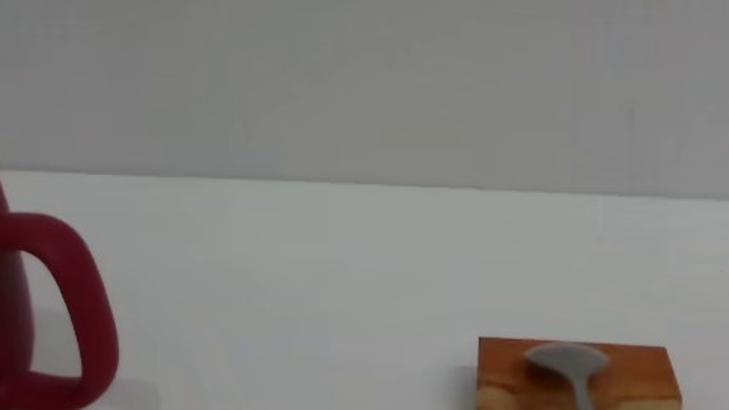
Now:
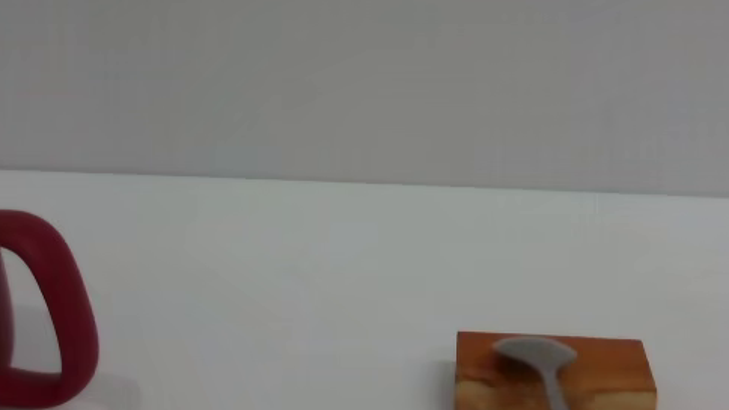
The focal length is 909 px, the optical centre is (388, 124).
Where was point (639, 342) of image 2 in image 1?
[663, 349]
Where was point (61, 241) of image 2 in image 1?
[83, 245]
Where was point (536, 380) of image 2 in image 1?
[565, 388]
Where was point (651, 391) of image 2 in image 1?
[676, 398]
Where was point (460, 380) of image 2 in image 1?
[481, 386]
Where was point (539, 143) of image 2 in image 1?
[557, 146]
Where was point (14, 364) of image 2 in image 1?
[33, 367]
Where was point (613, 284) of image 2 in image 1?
[634, 289]
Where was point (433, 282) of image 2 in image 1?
[451, 286]
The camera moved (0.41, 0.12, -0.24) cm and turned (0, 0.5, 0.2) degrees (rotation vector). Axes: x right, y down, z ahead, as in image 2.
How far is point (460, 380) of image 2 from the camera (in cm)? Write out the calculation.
Same point in image 1: (481, 386)
Lens distortion: small
Corrected for the turn = (481, 386) rotated by (0, -0.5, -0.2) degrees = (474, 385)
Shift in x = 474 − 460 = 14 px
Pixels from centre = 474 − 388 = 86 px
Depth = (focal length × move right − pixels from centre × move ahead) / shift = (909 × 0.41 − 86 × (-0.24)) / 14 = (372.69 − (-20.64)) / 14 = 393.33 / 14 = 28.1 cm
